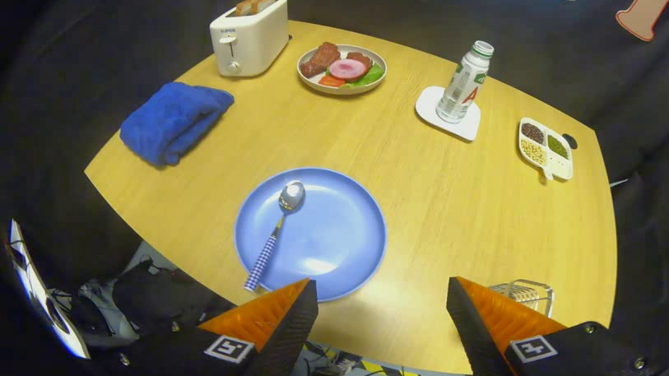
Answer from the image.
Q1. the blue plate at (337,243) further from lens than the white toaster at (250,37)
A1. No

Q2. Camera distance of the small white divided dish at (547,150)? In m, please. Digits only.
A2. 0.445

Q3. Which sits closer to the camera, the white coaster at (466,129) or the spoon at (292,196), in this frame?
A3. spoon

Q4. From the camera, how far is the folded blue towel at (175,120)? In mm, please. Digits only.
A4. 392

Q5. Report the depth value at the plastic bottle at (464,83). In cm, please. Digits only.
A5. 39.9

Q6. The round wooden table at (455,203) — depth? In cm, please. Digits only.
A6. 40.3

